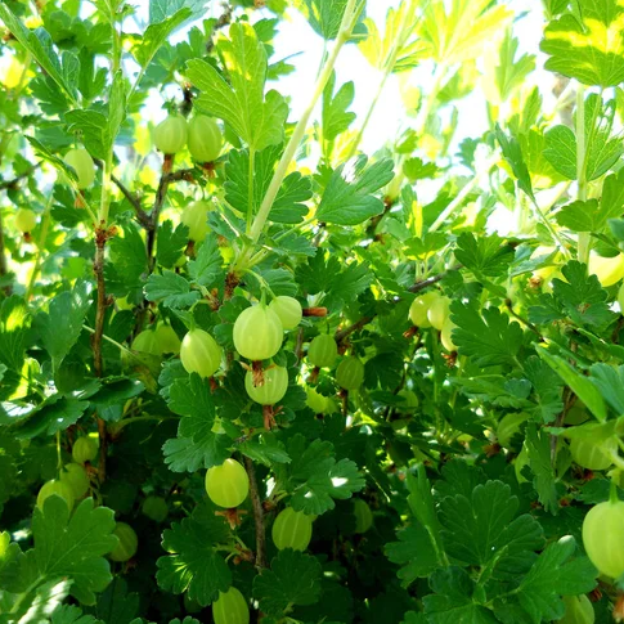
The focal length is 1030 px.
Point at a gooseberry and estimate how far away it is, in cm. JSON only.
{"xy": [618, 538], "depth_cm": 24.0}
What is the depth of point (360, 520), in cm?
39.8
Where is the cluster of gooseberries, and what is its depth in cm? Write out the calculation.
Location: (189, 137)
Edge pixels: (153, 131), (223, 143)
Size in the image = √((223 − 153)² + (143 − 131)²) = 71 px
Real size ≈ 2.6 cm
Depth = focal length × real size ÷ size in the image = 1030 × 2.6 ÷ 71 = 37.7 cm
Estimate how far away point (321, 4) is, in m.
0.350
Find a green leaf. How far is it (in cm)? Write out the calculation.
Location: (241, 90)
Edge pixels: (219, 39), (265, 147)
Size in the image = √((265 − 219)² + (147 − 39)²) = 117 px
Real size ≈ 3.5 cm
Depth = focal length × real size ÷ size in the image = 1030 × 3.5 ÷ 117 = 30.8 cm
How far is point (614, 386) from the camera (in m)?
0.250
